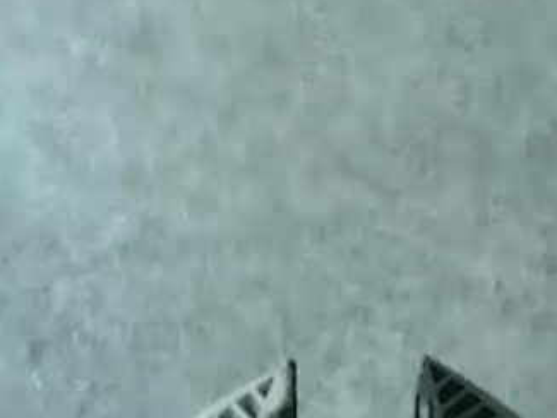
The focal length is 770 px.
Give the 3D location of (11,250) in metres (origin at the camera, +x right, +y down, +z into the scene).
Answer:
(-0.080, 0.013, 0.245)

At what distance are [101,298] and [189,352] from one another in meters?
0.03

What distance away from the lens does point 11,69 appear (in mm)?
288

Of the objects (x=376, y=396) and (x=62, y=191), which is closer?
(x=376, y=396)

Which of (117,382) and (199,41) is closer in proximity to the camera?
(117,382)

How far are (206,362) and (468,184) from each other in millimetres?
105

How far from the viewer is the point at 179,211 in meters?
0.25

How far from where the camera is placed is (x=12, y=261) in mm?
243

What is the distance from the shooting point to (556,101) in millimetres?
282

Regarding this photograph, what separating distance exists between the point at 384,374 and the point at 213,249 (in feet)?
0.22

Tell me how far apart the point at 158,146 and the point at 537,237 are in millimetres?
129

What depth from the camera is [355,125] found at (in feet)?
0.89

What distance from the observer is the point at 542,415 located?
0.685 feet

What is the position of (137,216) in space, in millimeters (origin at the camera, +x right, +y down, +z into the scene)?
(-44, 3, 251)

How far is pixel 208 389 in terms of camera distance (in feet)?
0.71

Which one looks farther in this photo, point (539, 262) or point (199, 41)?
point (199, 41)

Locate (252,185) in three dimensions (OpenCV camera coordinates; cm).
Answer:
(-0.8, -0.7, 25.6)

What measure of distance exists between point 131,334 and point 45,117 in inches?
3.51

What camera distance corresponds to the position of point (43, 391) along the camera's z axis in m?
0.22

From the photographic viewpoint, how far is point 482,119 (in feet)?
0.90

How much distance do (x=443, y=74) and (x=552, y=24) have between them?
2.31 inches
